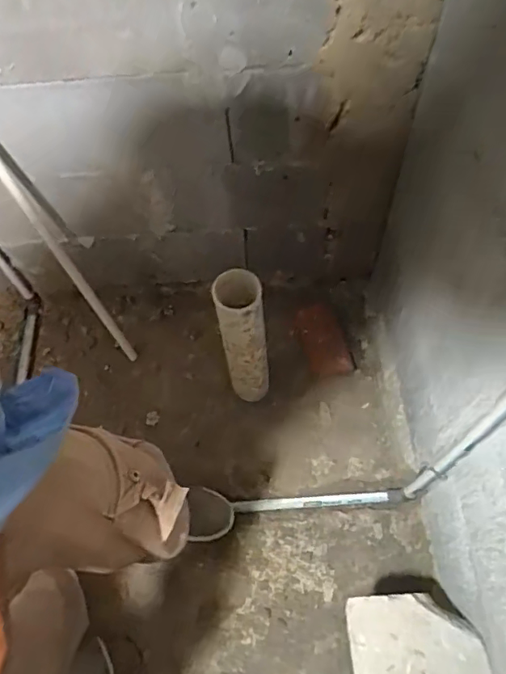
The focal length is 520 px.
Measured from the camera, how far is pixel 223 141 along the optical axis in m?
1.02

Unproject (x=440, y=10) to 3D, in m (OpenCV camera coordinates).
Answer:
(0.281, -0.490, 0.781)

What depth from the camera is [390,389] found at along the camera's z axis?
1.25m

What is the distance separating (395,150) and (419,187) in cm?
9.9

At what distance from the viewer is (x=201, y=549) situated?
3.761 feet

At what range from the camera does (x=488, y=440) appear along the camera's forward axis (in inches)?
30.10

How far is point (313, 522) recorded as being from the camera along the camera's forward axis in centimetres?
117.4

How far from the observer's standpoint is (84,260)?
1.34 m

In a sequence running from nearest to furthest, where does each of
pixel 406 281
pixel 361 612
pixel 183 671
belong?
pixel 361 612
pixel 183 671
pixel 406 281

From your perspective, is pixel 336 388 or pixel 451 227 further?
pixel 336 388

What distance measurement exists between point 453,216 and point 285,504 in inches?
28.78

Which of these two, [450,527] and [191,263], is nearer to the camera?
[450,527]

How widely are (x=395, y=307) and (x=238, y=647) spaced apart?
32.70 inches

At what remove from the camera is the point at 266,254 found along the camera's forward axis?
1275 millimetres

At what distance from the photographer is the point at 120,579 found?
43.64 inches

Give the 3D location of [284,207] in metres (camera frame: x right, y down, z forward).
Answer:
(0.069, -0.281, 1.126)

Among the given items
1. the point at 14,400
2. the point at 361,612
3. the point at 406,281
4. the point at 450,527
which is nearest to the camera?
the point at 14,400

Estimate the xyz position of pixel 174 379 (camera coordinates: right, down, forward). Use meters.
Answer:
(-0.207, 0.111, 1.369)

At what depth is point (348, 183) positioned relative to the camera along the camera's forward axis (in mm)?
1095

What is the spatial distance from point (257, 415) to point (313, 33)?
0.83 m

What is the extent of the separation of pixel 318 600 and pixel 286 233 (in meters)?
0.80

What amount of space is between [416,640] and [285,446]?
19.88 inches

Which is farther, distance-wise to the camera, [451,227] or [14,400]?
[451,227]
